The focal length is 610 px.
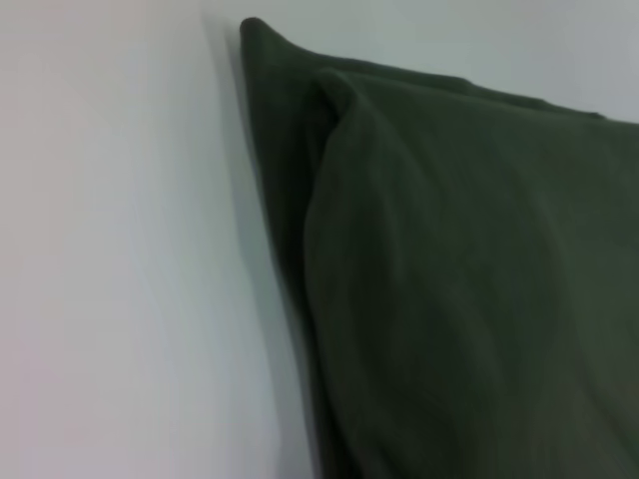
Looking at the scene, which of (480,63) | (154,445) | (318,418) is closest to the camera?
(154,445)

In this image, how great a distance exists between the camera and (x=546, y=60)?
40.0cm

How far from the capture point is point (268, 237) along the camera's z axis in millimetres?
229

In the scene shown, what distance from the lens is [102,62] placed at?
0.220 meters

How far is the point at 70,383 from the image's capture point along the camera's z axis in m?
0.174

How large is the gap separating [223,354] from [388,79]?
0.533 ft

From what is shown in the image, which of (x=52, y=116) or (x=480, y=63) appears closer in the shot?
(x=52, y=116)

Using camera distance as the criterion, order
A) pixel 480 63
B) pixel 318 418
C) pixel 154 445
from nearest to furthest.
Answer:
pixel 154 445, pixel 318 418, pixel 480 63

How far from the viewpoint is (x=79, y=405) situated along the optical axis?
0.566ft

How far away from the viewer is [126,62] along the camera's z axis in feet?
0.740

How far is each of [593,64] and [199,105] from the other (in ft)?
1.057

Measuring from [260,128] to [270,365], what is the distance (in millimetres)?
96

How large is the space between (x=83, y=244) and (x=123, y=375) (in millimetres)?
43

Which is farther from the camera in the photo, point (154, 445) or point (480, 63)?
point (480, 63)

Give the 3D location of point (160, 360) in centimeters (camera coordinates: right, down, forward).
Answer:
(-4.7, 3.7, 19.0)

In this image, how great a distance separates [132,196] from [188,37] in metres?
0.079

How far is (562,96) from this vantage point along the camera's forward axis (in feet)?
1.291

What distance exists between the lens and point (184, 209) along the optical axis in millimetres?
214

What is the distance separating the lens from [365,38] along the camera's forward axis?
30.6 cm

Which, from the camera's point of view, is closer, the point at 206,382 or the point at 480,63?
the point at 206,382

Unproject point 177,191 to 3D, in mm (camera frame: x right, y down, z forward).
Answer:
(-48, -18, 216)

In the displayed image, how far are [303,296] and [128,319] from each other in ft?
0.216

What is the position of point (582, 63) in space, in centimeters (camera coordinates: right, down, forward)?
(18.7, -12.5, 42.6)
